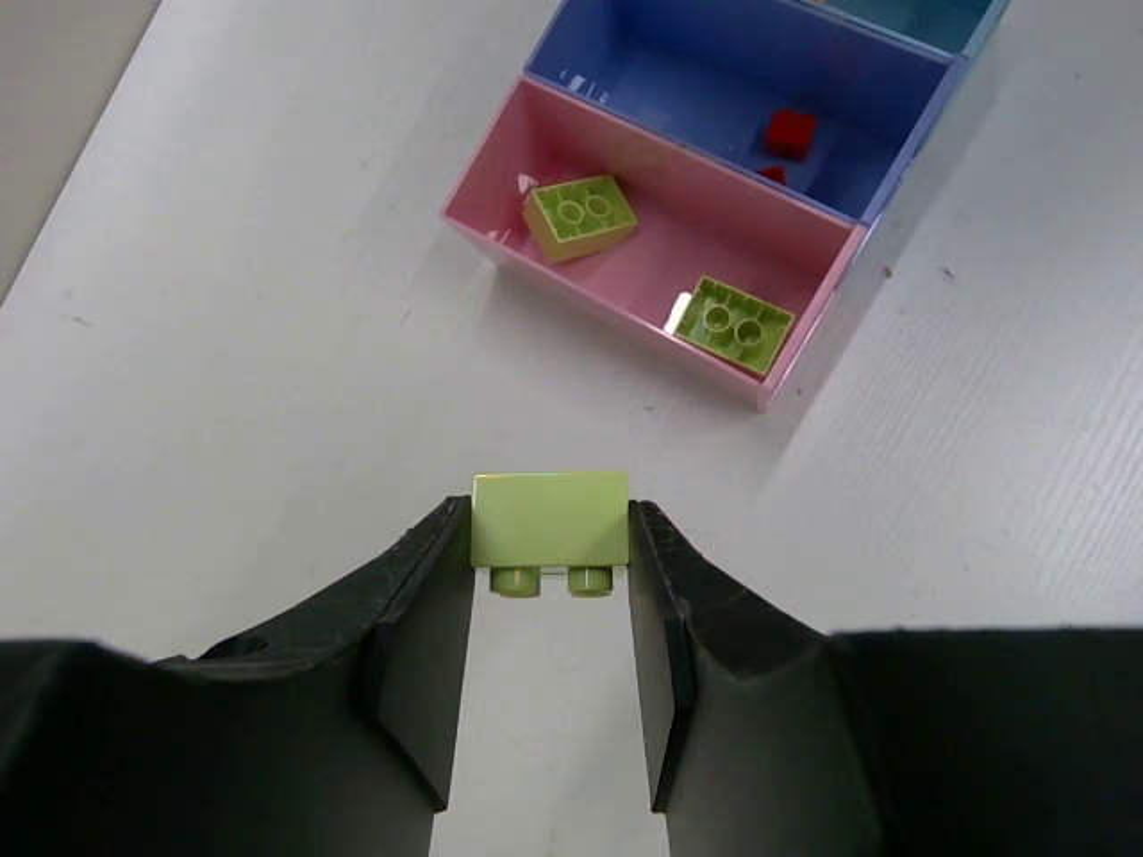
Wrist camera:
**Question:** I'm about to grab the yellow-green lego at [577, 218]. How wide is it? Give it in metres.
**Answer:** About 0.052 meters.

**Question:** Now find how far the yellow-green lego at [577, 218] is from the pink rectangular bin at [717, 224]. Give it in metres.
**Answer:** ~0.069 meters

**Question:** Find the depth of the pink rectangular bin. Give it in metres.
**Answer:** Depth: 0.342 meters.

